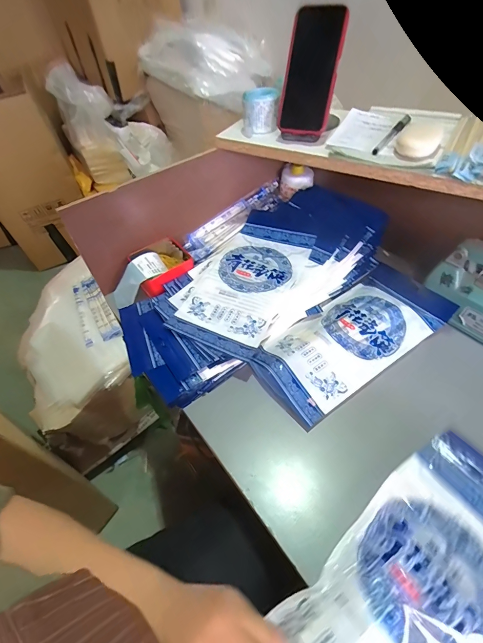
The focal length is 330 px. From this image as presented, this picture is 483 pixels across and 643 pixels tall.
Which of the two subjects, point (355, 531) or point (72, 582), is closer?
point (72, 582)

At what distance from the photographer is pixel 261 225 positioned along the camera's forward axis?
0.652 metres

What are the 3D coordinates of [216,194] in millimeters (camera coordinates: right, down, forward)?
(-51, -253, 651)

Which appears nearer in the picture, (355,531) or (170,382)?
(355,531)

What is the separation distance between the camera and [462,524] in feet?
1.013

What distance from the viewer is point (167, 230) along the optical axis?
2.194 ft

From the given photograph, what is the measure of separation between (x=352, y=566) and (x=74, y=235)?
61.3 centimetres

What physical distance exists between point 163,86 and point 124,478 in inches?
50.82

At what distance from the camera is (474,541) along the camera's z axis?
0.300 metres

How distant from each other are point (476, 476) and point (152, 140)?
150.8 cm

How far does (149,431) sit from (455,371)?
2.786ft

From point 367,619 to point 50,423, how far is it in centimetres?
75.1

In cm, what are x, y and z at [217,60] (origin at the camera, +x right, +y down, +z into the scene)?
(-7.6, -81.3, 101.2)

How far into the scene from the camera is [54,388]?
32.04 inches

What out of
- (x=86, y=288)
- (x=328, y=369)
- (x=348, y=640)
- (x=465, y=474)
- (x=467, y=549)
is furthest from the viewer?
(x=86, y=288)

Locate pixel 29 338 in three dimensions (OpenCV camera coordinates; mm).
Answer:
(-590, 46, 907)

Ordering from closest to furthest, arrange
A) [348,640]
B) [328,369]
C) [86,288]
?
[348,640] < [328,369] < [86,288]

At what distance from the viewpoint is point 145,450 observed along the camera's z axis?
99.6 centimetres

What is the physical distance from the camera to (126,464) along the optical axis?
3.183 ft

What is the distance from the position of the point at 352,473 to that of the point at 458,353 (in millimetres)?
251

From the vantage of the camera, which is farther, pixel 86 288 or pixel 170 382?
pixel 86 288

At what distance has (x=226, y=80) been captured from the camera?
3.434ft

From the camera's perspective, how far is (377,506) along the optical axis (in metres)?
0.335
